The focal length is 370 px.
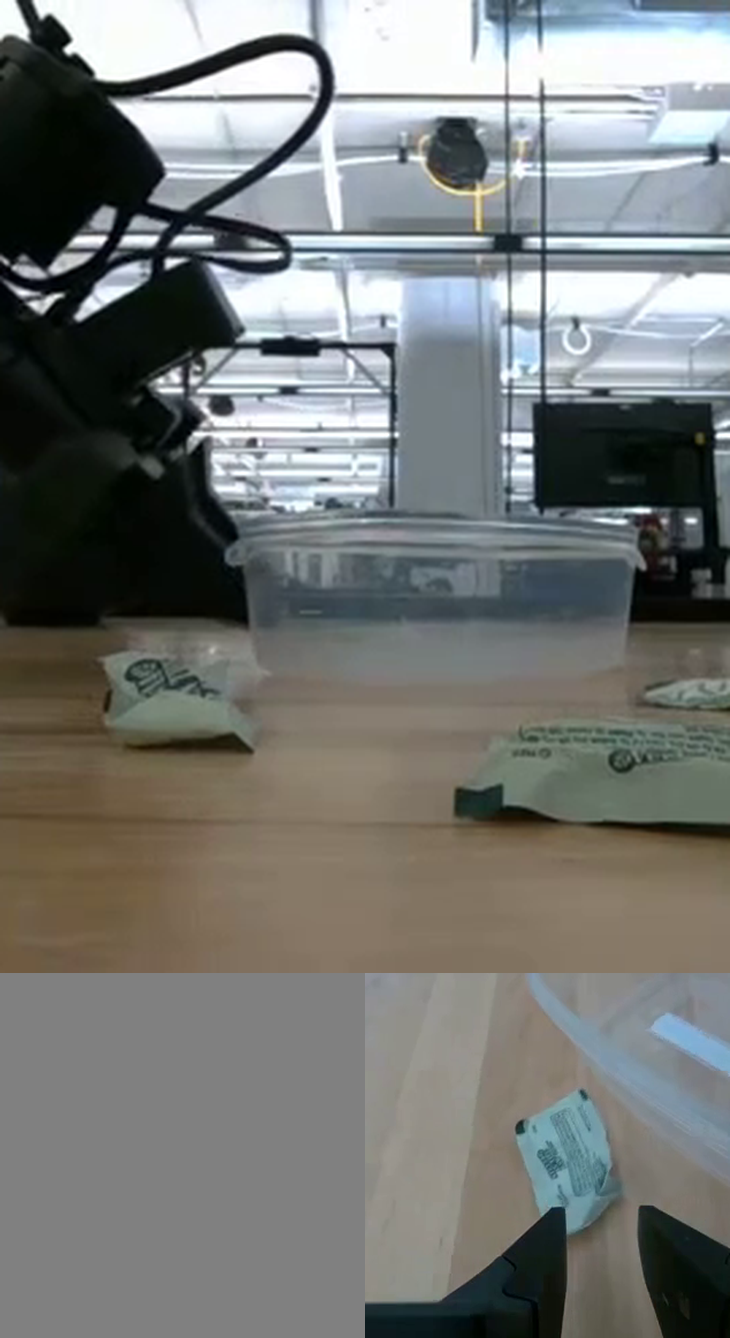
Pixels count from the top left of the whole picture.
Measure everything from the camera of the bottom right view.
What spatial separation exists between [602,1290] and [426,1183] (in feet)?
0.292

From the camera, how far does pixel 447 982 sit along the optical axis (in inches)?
9.52

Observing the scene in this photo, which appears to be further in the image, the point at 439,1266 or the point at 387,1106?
the point at 387,1106

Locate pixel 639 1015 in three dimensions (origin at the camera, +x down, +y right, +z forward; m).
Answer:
(-0.064, 0.042, 0.168)

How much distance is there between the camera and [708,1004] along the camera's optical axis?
15.7 cm

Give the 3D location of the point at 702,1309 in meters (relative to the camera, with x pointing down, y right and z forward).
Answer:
(0.028, 0.028, 0.066)

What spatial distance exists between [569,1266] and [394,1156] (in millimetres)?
103

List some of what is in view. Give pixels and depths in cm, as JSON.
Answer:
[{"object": "Stevia packet", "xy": [568, 1159], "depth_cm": 14.3}]

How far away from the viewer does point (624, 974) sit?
18.6 cm

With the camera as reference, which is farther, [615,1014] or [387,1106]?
[387,1106]

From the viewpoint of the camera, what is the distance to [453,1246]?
0.143 m

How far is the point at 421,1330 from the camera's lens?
0.036m

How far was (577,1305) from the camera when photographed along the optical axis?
0.116 metres

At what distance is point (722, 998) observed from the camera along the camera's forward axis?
157 mm

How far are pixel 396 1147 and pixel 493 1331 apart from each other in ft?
0.523

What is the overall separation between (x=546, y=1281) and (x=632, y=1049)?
120mm

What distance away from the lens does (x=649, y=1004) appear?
6.67 inches

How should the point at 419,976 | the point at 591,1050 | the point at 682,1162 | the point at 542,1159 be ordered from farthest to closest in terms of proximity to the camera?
1. the point at 419,976
2. the point at 591,1050
3. the point at 542,1159
4. the point at 682,1162
